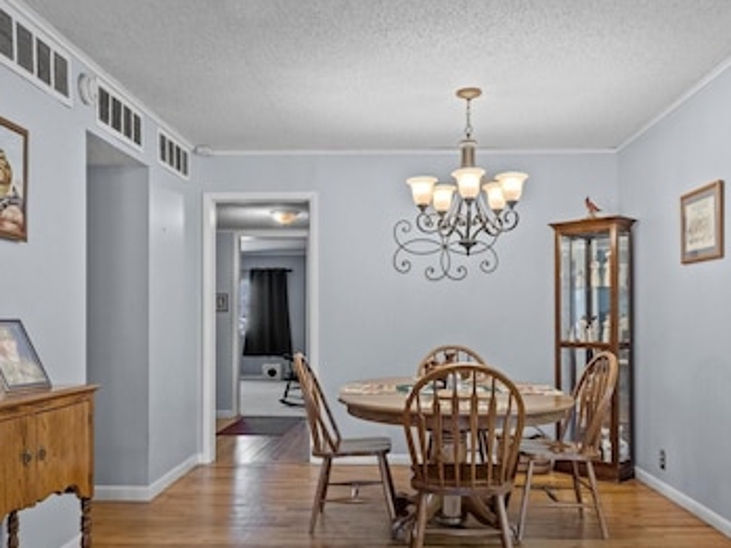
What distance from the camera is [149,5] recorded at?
319 centimetres

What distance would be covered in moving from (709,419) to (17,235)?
3.52m

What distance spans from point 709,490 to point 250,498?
2.66m

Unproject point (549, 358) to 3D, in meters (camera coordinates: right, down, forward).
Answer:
(1.41, 0.65, 5.70)

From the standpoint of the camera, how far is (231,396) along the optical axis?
886 centimetres

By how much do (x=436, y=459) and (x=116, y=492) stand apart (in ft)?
8.06

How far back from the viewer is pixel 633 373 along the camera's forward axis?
17.0ft

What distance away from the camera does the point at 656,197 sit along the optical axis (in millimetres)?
4884

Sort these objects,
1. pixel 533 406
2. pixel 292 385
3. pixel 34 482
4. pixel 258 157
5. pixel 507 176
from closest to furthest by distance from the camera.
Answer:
pixel 34 482 < pixel 533 406 < pixel 507 176 < pixel 258 157 < pixel 292 385

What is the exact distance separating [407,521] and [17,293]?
2.12 metres

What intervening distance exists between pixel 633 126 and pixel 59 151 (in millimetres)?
3587

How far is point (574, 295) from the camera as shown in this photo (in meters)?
5.56

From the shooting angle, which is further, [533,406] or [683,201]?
[683,201]

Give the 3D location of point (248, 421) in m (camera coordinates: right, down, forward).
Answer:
(-1.30, 1.65, 8.30)

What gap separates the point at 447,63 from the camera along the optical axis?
384 cm

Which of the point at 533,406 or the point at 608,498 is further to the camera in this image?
the point at 608,498

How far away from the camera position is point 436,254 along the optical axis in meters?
5.78

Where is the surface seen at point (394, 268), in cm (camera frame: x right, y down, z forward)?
(23, -3, 580)

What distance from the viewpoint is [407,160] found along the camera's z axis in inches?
230

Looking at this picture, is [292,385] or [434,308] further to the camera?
[292,385]

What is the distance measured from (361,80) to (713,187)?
6.38ft

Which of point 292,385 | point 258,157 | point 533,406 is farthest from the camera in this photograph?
point 292,385

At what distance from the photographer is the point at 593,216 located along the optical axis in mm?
5447
